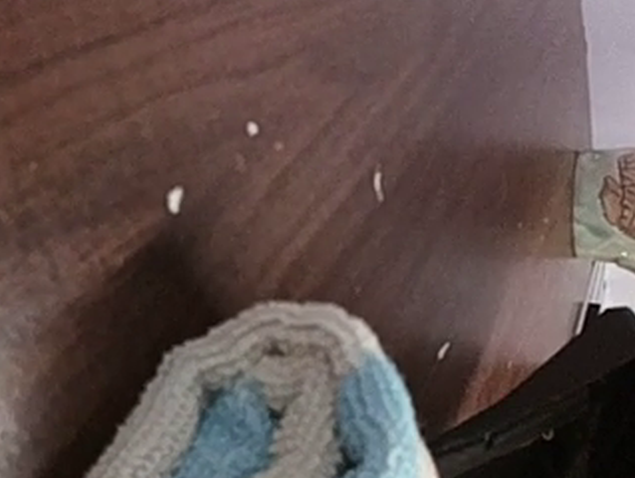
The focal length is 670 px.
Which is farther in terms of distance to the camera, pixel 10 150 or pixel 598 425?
pixel 598 425

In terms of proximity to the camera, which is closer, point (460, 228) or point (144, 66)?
point (144, 66)

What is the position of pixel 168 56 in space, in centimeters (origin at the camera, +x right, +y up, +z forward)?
(-2.0, 2.5, 8.9)

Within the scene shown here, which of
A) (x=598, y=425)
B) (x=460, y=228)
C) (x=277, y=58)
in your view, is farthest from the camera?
(x=460, y=228)

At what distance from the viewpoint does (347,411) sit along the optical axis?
0.082 m

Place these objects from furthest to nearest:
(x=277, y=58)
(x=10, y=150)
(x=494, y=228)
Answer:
1. (x=494, y=228)
2. (x=277, y=58)
3. (x=10, y=150)

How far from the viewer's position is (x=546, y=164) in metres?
0.325

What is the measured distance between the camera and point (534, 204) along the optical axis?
1.000 ft

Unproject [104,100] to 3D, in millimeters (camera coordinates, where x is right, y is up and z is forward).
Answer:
(-26, 17, 79)

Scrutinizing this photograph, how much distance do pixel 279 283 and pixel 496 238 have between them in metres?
0.147

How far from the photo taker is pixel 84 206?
0.255 feet

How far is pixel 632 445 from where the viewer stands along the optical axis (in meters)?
0.171

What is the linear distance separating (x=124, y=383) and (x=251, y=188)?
3.9 cm

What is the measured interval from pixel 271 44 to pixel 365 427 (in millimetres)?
65

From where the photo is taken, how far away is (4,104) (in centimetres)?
6.7

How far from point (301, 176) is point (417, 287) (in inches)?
2.55

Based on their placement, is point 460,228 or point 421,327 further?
point 460,228

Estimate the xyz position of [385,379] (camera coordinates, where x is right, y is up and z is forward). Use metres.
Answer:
(0.009, -0.018, 0.084)

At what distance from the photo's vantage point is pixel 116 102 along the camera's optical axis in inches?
3.19

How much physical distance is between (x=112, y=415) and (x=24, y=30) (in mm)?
49

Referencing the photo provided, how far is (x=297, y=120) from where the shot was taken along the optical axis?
0.119 metres

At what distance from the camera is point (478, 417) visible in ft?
0.509

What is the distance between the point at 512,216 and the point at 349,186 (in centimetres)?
14.7
